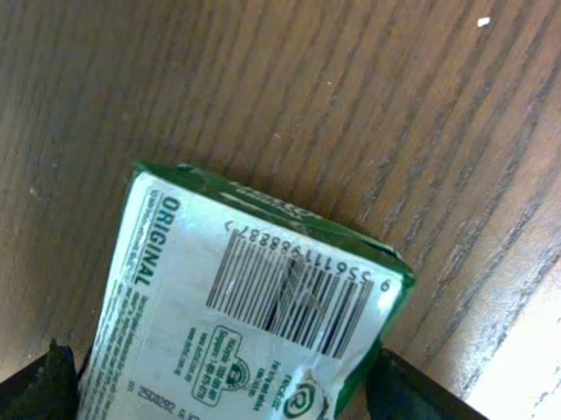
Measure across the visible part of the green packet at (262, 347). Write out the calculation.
Real span ≈ 4.9 cm
Opposite edges: (104, 307), (364, 374)
Apparent span = sqrt((364 - 104)^2 + (374 - 307)^2) = 268 px
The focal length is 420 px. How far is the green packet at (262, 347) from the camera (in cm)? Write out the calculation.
Distance from the camera = focal length * real span / apparent span = 420 * 4.9 / 268 = 7.7 cm
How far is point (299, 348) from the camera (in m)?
0.071
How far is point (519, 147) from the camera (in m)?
0.082
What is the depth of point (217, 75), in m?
0.096
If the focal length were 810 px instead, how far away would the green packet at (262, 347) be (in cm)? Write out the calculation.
Distance from the camera = focal length * real span / apparent span = 810 * 4.9 / 268 = 14.8 cm
